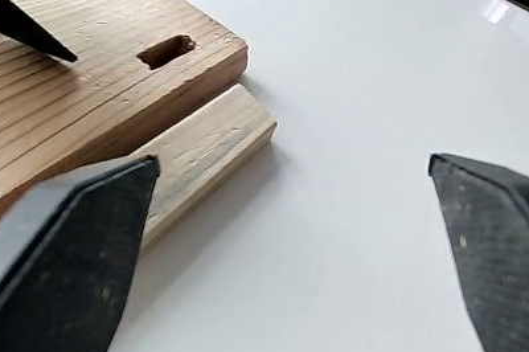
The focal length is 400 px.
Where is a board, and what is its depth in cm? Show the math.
Position in the image: (214, 142)
Opposite edges: (163, 134), (212, 189)
Apparent size = √((212 − 163)² + (189 − 134)²) = 74 px
Real size ≈ 3.5 cm
Distance = focal length × real size / apparent size = 400 × 3.5 / 74 = 18.9 cm
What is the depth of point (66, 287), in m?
0.065
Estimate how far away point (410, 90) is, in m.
0.331
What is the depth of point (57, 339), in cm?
6.3
